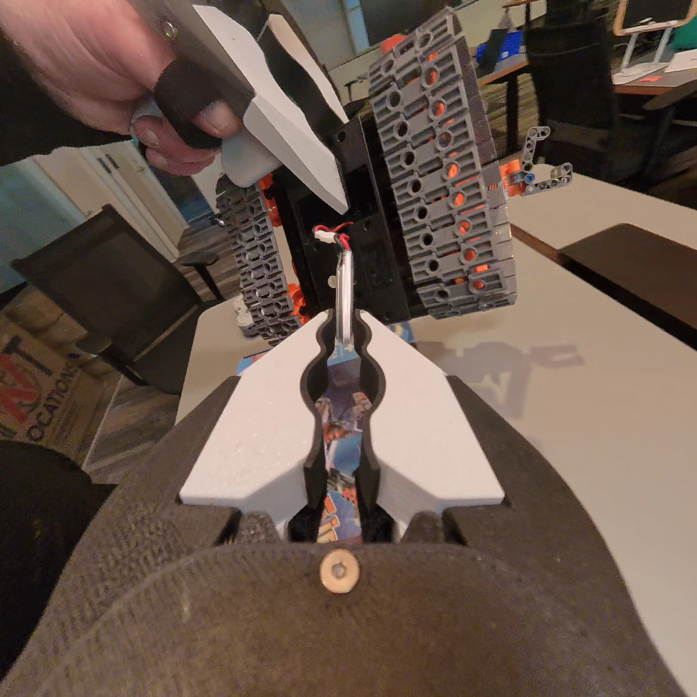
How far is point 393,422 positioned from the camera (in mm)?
80

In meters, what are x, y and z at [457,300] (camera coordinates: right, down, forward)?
(0.050, -0.022, 0.152)

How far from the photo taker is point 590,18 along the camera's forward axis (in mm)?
1079

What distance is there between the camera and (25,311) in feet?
6.989

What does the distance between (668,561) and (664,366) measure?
171 millimetres

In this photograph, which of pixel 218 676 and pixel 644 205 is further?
pixel 644 205

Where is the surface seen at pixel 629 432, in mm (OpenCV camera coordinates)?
(234, 70, 277)

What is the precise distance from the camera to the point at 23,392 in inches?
74.18

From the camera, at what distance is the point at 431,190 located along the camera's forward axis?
0.143 meters

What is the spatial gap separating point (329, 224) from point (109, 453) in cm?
236.8

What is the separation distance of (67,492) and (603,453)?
48.0 centimetres

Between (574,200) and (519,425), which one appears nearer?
(519,425)

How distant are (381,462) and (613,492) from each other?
280 mm

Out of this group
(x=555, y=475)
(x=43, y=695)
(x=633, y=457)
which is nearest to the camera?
(x=43, y=695)

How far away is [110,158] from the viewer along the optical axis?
3460 millimetres

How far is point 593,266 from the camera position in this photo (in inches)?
16.41

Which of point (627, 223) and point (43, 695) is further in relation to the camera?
point (627, 223)

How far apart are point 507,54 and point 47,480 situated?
3.855m

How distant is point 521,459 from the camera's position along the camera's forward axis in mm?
72

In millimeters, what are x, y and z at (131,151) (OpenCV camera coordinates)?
(-2738, -2493, 4087)

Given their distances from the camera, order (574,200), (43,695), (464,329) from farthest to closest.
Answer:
(574,200) > (464,329) > (43,695)

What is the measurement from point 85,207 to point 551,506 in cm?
379.6

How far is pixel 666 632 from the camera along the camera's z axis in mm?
199
